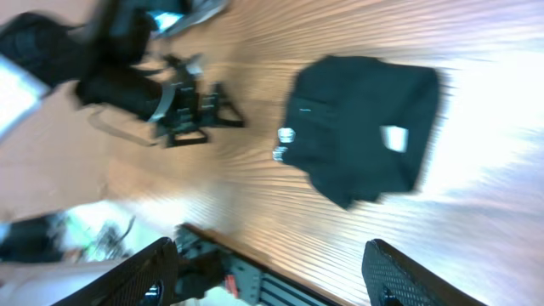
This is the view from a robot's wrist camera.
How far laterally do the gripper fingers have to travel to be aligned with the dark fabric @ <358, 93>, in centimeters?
Close to 11.2 cm right.
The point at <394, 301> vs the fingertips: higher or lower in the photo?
In the photo, the point at <394, 301> appears lower than the fingertips.
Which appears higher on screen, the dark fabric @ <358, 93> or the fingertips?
The dark fabric @ <358, 93> is higher in the image.
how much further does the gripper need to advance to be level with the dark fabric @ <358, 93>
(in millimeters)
283 mm along the approach axis.
